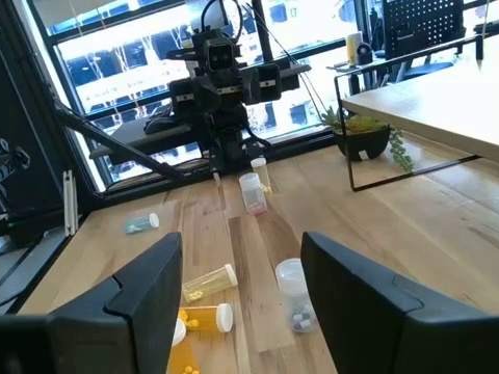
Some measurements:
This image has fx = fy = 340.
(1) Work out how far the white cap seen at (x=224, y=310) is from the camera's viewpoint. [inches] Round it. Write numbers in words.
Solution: thirteen inches
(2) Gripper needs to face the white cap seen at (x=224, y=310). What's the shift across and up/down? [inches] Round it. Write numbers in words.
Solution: left: zero inches, down: seven inches
